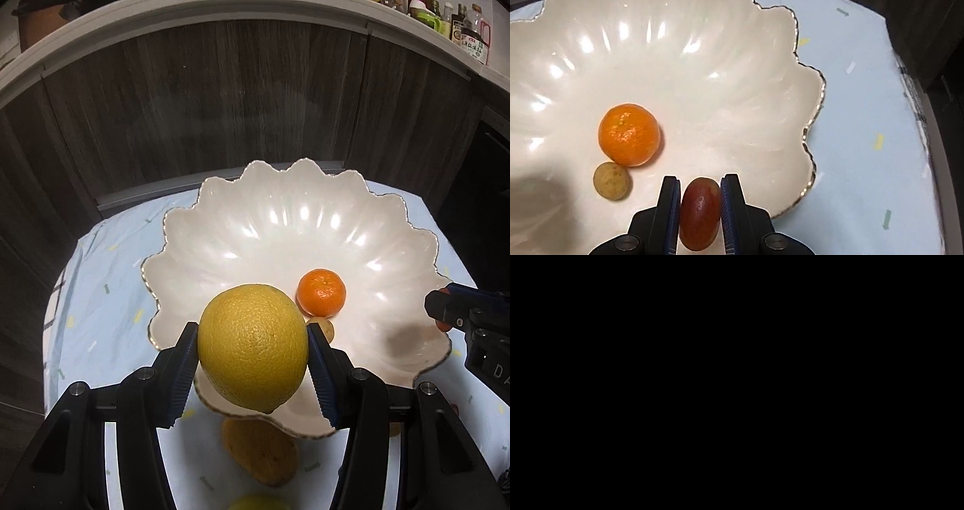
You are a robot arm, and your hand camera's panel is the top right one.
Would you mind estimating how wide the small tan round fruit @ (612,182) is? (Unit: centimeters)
2.9 centimeters.
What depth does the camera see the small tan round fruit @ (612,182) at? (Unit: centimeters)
19.9 centimeters.
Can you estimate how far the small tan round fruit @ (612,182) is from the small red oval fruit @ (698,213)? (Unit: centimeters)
10.8 centimeters.
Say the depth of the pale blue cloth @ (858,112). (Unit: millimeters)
229 millimeters.
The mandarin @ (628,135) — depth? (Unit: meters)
0.203 meters.
